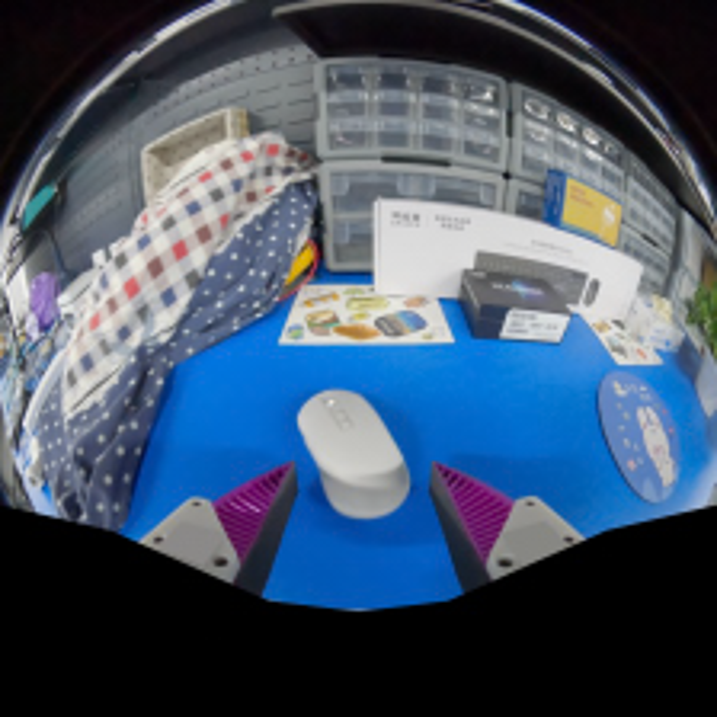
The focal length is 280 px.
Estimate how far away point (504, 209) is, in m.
0.345
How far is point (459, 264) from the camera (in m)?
0.355
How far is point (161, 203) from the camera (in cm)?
26.4
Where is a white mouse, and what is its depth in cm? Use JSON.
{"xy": [363, 475], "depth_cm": 17.8}
